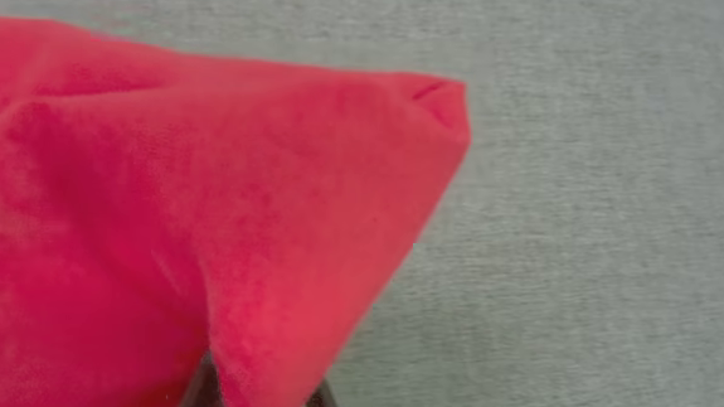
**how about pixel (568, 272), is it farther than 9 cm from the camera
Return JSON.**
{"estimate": true}

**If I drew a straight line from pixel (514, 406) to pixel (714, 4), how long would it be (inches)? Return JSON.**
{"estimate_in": 6.0}

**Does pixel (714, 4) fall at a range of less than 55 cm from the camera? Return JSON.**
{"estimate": true}

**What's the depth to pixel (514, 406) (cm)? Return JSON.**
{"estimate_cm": 17.1}

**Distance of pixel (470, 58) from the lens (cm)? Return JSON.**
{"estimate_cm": 20.0}

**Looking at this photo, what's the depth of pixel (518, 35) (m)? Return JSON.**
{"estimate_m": 0.208}

